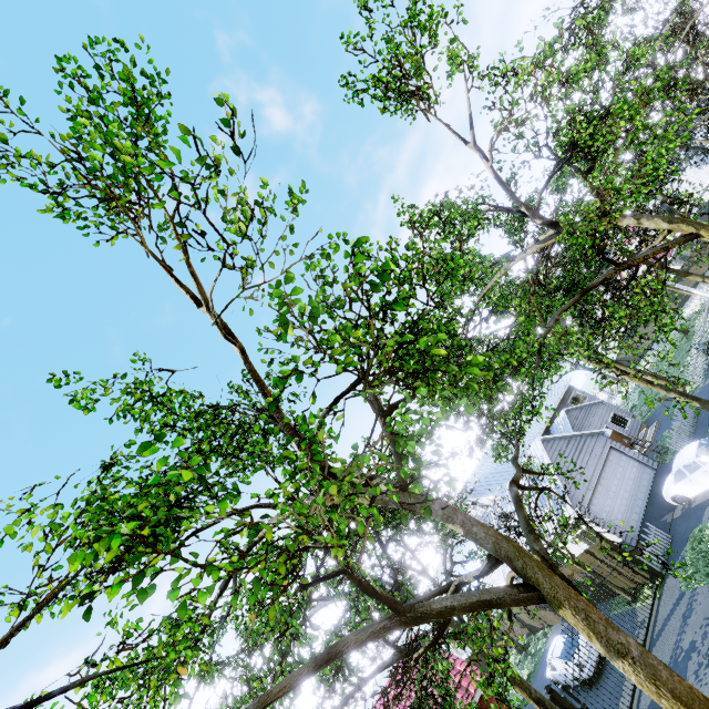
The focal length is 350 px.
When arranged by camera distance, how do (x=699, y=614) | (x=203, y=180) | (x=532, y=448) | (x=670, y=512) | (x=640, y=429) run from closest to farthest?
1. (x=203, y=180)
2. (x=699, y=614)
3. (x=670, y=512)
4. (x=532, y=448)
5. (x=640, y=429)

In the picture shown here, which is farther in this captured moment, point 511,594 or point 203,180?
point 511,594

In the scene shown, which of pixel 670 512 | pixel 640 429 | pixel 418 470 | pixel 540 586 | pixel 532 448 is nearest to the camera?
pixel 418 470

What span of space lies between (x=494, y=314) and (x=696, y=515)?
16524 millimetres

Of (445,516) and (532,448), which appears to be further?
(532,448)

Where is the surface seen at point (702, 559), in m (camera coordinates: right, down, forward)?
(13.49, 7.96, 13.73)

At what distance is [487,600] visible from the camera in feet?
17.3

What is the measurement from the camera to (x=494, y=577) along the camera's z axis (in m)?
30.4

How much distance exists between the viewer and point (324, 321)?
6.58 meters

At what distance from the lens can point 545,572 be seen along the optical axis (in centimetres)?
524

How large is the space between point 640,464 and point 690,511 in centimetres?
524

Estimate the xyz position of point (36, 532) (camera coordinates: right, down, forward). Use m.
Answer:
(-3.90, 2.17, 4.34)

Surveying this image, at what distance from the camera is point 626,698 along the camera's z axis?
13.4 m

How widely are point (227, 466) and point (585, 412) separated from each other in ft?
106

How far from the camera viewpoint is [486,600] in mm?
5266

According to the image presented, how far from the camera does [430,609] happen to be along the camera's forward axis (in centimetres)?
536

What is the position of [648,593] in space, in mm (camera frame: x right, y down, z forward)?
(13029, 10575, 15703)

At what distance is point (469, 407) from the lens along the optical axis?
11.4 ft

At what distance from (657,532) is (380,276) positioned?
21.6m

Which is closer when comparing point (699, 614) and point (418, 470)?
point (418, 470)

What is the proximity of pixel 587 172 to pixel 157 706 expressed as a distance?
19189 mm

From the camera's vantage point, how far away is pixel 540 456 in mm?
22000

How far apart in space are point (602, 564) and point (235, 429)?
17.6 metres
